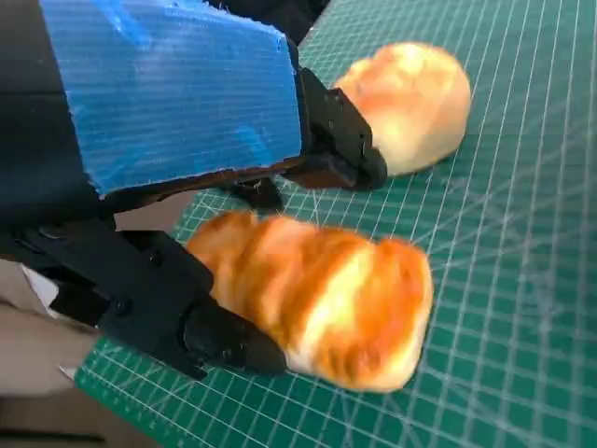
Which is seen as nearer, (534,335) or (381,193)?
(534,335)

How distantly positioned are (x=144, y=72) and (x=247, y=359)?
0.251 feet

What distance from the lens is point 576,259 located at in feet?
0.469

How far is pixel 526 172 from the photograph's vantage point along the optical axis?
6.88 inches

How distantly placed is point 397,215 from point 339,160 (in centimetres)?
8.1

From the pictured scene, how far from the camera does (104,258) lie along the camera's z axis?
7.3cm

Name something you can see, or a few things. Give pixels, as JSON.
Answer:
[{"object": "blue tape", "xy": [169, 89]}]

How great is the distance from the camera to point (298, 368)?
0.130 metres

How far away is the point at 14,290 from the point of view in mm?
556

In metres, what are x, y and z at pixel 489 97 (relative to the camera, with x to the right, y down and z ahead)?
(0.114, -0.076, 0.215)

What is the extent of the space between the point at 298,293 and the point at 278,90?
0.072 meters

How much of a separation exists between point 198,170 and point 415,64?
6.05 inches

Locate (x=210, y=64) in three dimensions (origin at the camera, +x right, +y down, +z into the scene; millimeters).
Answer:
(-16, -29, 65)

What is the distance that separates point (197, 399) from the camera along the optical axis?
165mm

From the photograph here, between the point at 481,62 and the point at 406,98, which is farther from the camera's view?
the point at 481,62

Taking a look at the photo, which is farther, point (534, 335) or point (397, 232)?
point (397, 232)

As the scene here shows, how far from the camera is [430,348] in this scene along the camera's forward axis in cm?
14.3

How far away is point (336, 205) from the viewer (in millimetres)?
205
